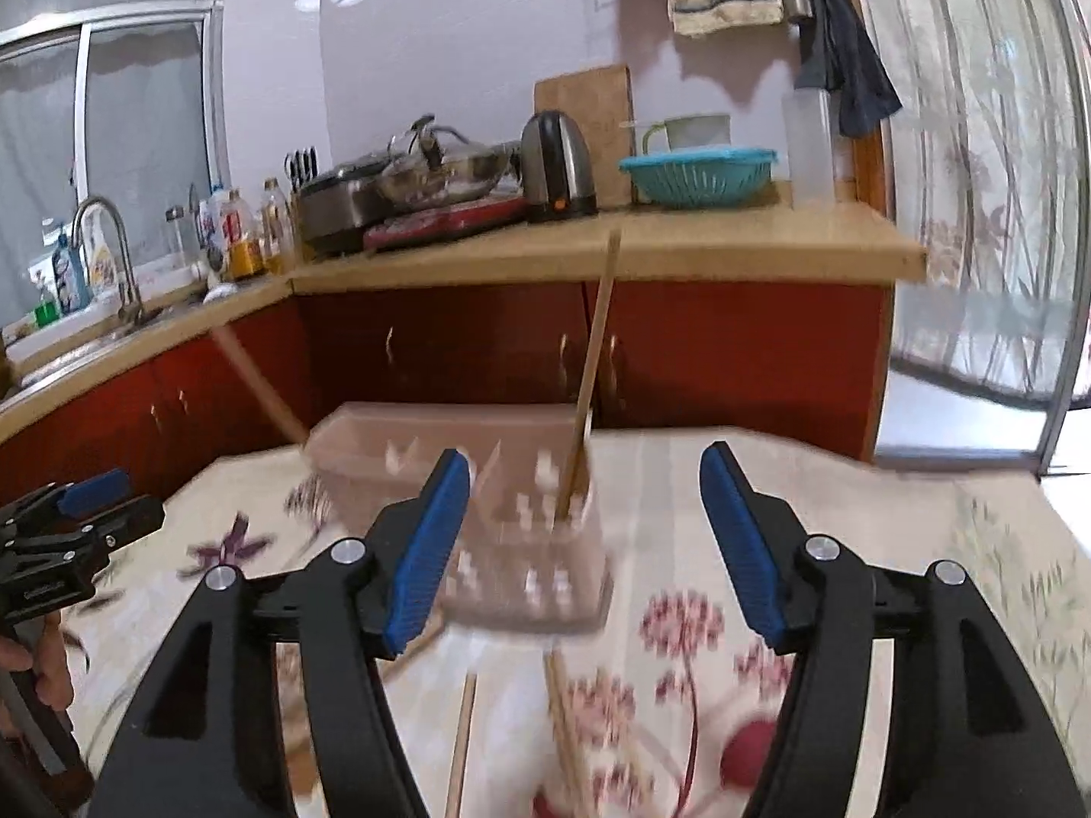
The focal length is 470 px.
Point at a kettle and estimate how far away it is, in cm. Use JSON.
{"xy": [556, 178], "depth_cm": 85.9}
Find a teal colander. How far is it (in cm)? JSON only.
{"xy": [697, 174], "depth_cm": 75.0}
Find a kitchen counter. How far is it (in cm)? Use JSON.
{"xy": [655, 254], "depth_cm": 51.7}
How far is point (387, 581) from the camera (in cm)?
7.0
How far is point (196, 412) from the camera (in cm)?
68.3
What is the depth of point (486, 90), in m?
1.147
